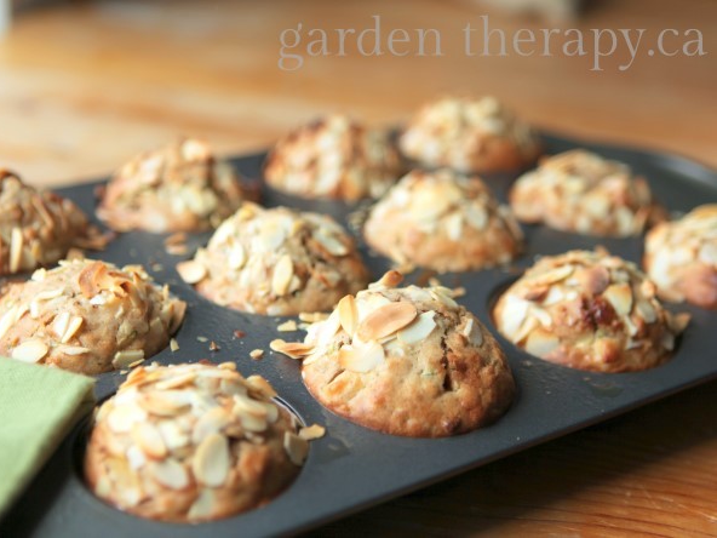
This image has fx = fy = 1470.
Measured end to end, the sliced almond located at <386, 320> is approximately 2.1 cm.
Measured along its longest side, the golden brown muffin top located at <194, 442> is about 6.4 cm.
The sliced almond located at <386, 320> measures 0.9 cm across.
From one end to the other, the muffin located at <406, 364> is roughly 7.6 cm.
